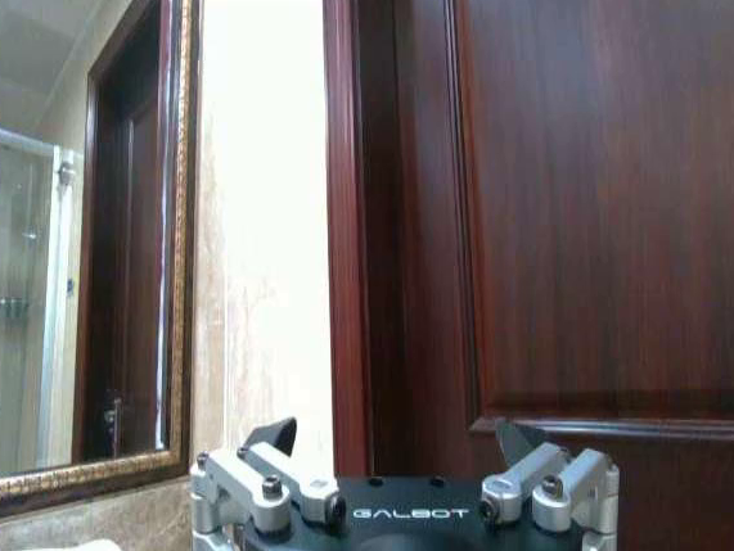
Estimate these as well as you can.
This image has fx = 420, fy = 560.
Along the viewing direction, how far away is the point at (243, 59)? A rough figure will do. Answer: 42 in
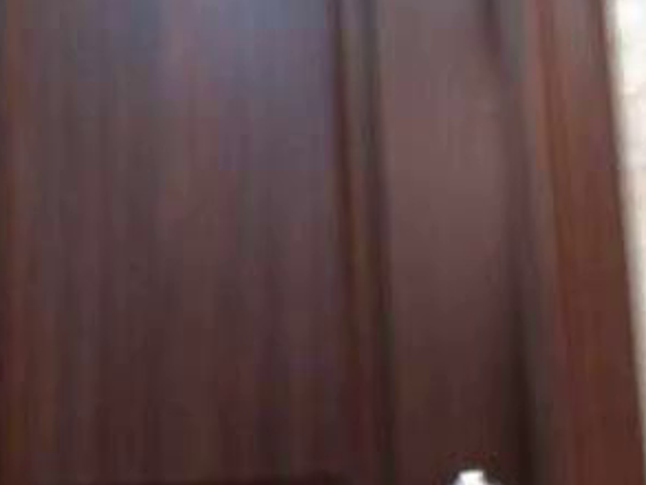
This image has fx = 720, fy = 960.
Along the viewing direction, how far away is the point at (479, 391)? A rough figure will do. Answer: 26 in
